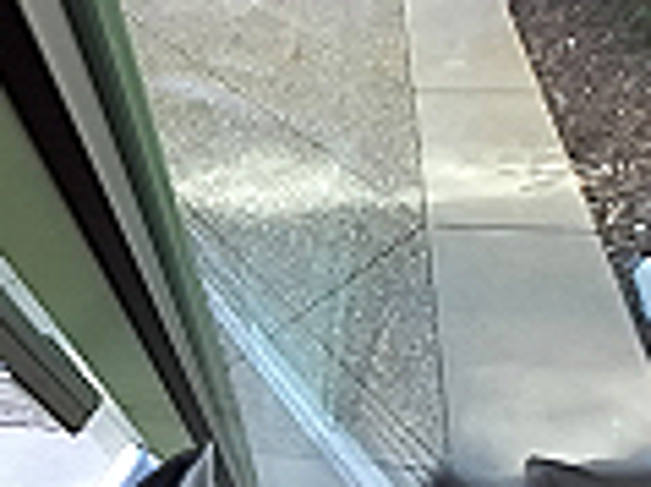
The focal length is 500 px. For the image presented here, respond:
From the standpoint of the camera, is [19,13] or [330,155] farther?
[330,155]

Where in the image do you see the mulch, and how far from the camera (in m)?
(593, 84), 1.782 m

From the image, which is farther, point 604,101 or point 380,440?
point 604,101

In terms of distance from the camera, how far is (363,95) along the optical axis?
5.463 feet

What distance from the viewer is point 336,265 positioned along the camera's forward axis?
4.161 ft

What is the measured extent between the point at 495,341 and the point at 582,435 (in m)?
0.256

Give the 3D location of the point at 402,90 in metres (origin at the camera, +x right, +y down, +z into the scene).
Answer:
(0.261, -0.528, 1.708)

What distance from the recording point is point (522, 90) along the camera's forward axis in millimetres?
1787

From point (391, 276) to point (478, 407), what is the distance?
36.3 centimetres

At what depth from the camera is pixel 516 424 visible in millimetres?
1043

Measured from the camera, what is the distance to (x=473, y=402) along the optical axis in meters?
1.072

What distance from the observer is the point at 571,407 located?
108.0 centimetres

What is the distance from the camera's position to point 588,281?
146.7 centimetres

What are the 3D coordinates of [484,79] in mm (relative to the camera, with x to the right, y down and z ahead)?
(573, -597, 1812)

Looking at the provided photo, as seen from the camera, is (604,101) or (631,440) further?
(604,101)

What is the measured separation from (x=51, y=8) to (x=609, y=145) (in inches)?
71.59

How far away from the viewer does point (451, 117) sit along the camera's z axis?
1.682 metres

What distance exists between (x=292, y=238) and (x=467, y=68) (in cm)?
103.1
